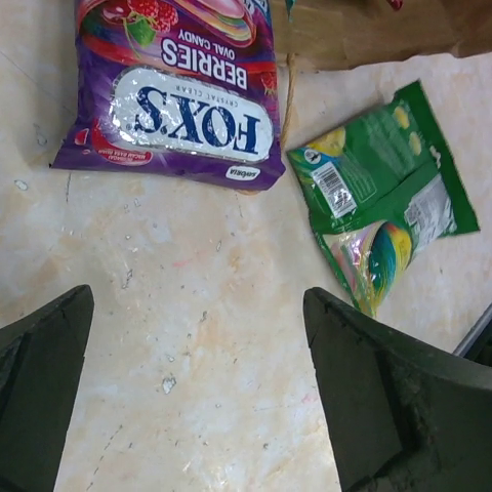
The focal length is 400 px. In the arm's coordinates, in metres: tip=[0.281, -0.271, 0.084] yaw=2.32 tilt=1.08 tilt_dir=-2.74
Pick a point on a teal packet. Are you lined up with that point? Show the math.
Teal packet: at (380, 183)
Where the gripper would land if it went straight down: (127, 295)
Gap right in the picture ≈ 0.188 m
Gap up in the picture ≈ 0.080 m
Picture right, in the arm's axes = (cos(yaw), sin(yaw)) = (cos(2.32), sin(2.32)) = (-0.681, 0.732)
Picture up, in the arm's axes = (-sin(yaw), cos(yaw)) = (-0.732, -0.681)
Move = gap right × picture right + gap up × picture up = 0.188 × (-0.681, 0.732) + 0.080 × (-0.732, -0.681) = (-0.187, 0.083) m
Target = tip + move = (0.281, -0.271) + (-0.187, 0.083) = (0.094, -0.188) m
Length of the move = √((-0.187)² + 0.083²) = 0.205 m
Lined up (within 0.02 m)? 0.205 ≥ 0.02, so no
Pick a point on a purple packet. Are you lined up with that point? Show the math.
Purple packet: at (177, 74)
Where the gripper would land if it went straight down: (127, 295)
Gap right in the picture ≈ 0.005 m
Gap up in the picture ≈ 0.102 m
Picture right, in the arm's axes = (cos(yaw), sin(yaw)) = (cos(2.32), sin(2.32)) = (-0.681, 0.732)
Picture up, in the arm's axes = (-sin(yaw), cos(yaw)) = (-0.732, -0.681)
Move = gap right × picture right + gap up × picture up = 0.005 × (-0.681, 0.732) + 0.102 × (-0.732, -0.681) = (-0.078, -0.066) m
Target = tip + move = (0.281, -0.271) + (-0.078, -0.066) = (0.203, -0.337) m
Length of the move = √((-0.078)² + (-0.066)²) = 0.102 m
Lined up (within 0.02 m)? 0.102 ≥ 0.02, so no
